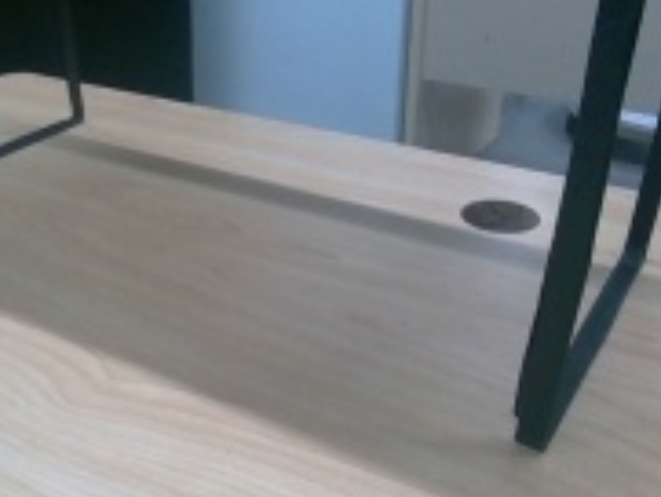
I want to know how far the surface at 535,12 is from the camera. [cm] Just the number.

165.1

Which has the larger distance to the camera, the surface at 250,403 or the surface at 96,63?

surface at 96,63

Taking the surface at 125,392 as the closer one, how much farther is the surface at 242,63? [cm] Just the number.

171.4

quick check: the surface at 421,348 or the surface at 38,93 closer to cam?

surface at 421,348

